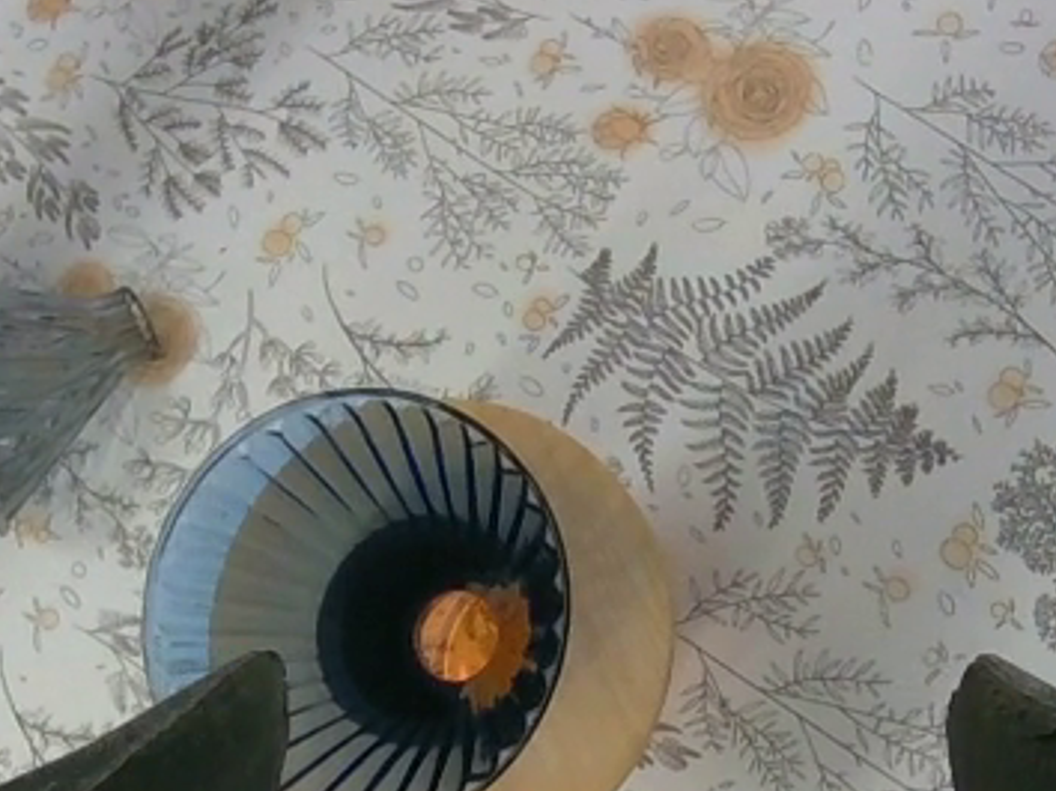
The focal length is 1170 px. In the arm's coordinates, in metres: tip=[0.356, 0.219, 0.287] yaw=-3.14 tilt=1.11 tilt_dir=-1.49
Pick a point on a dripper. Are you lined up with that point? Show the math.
Dripper: at (4, 377)
Spot straight below the gripper: (736, 760)
Error right in the picture ≈ -0.254 m
Error up in the picture ≈ 0.136 m
Picture right, in the arm's axes = (cos(yaw), sin(yaw)) = (cos(-3.14), sin(-3.14)) = (-1.000, -0.002)
Picture up, in the arm's axes = (-sin(yaw), cos(yaw)) = (0.002, -1.000)
Move = error right · picture right + error up · picture up = -0.254 · (-1.000, -0.002) + 0.136 · (0.002, -1.000) = (0.254, -0.135) m
New position = tip + move = (0.356, 0.219) + (0.254, -0.135) = (0.610, 0.084) m
Distance to move = √(0.254² + (-0.135)²) = 0.288 m
Lined up (within 0.02 m)? 0.288 ≥ 0.02, so no
